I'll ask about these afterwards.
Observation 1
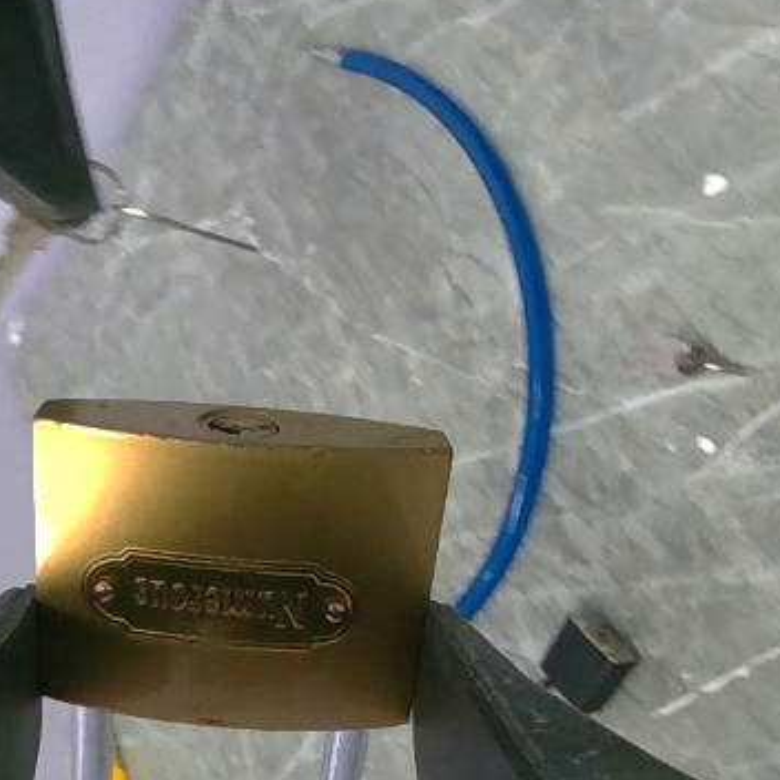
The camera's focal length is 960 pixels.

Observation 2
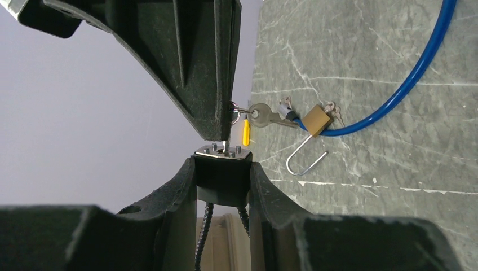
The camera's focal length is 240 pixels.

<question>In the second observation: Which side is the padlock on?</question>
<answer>right</answer>
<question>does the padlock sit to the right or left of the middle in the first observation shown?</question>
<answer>left</answer>
